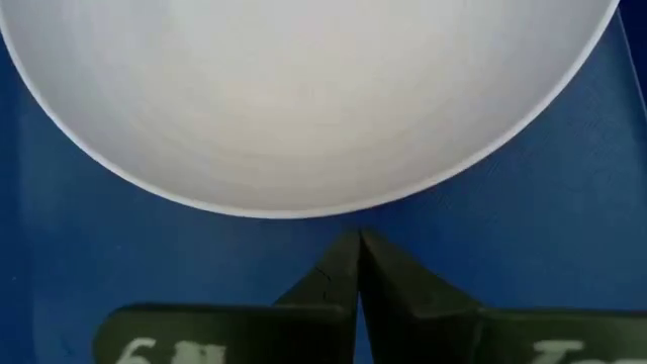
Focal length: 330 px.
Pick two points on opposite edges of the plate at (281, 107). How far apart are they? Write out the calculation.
Actual size ≈ 17.6 cm
Opposite edges: (44, 109), (542, 109)
Size in pixels = 542 - 44 = 498 px
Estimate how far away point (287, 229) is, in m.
0.145
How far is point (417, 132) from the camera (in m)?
0.128
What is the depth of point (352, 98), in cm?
14.5
